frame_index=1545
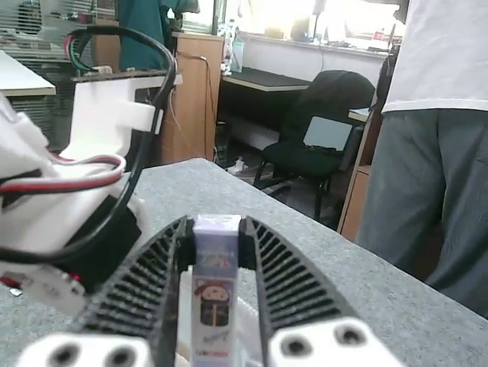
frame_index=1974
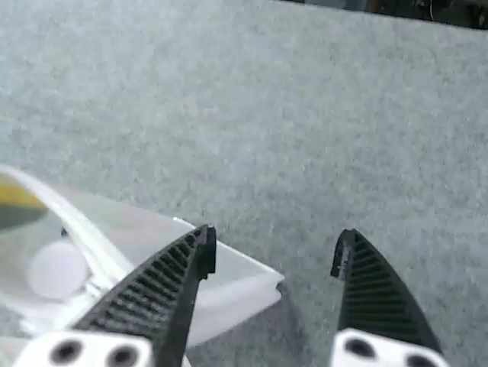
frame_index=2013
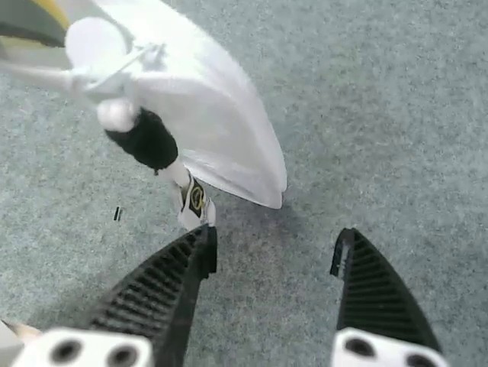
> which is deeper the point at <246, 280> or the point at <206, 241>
The point at <246, 280>
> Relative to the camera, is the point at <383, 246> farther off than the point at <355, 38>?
No
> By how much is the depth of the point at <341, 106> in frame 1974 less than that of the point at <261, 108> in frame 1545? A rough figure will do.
6 feet
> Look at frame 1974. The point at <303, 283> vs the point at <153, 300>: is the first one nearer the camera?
No
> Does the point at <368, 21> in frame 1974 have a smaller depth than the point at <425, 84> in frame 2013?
No
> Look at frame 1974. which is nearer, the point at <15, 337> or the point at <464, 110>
The point at <15, 337>
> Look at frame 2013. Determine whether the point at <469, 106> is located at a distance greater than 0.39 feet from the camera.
Yes
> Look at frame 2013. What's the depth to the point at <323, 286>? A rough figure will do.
Roughly 1 foot
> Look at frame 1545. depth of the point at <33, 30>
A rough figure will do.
Roughly 6 feet
